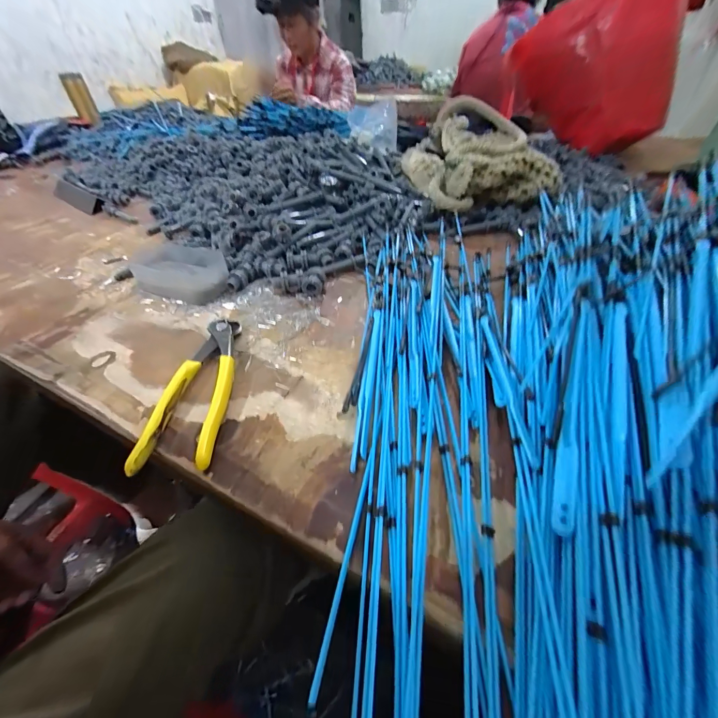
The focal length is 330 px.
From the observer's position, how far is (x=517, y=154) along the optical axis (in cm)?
49.3

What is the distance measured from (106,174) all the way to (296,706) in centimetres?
125.2

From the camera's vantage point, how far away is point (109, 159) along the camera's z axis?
958 mm

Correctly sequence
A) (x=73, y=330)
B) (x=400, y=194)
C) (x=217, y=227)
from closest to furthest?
(x=73, y=330) < (x=217, y=227) < (x=400, y=194)

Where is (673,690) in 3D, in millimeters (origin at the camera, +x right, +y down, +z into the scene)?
(120, 126, 126)

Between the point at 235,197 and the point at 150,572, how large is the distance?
1.596 feet

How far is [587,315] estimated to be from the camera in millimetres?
212

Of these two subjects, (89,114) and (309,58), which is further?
(309,58)

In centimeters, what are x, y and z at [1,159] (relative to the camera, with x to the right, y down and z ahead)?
(-105.2, -58.7, 97.5)

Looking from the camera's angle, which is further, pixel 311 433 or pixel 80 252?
pixel 80 252

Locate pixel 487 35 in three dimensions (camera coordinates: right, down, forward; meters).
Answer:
(0.506, -1.272, 1.303)

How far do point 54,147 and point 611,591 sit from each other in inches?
65.86

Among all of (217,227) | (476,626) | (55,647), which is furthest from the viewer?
(217,227)

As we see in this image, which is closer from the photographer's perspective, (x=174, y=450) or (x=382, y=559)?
(x=382, y=559)

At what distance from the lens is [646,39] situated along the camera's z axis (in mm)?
572

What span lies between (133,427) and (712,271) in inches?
16.62

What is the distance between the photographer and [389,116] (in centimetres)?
82.8

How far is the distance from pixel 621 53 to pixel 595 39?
5.8cm

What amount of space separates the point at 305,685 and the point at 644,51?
54.75 inches

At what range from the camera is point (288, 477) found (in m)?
0.222

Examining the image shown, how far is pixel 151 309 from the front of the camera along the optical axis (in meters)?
0.390

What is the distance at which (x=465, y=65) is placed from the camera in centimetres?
152.3

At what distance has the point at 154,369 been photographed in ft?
1.029
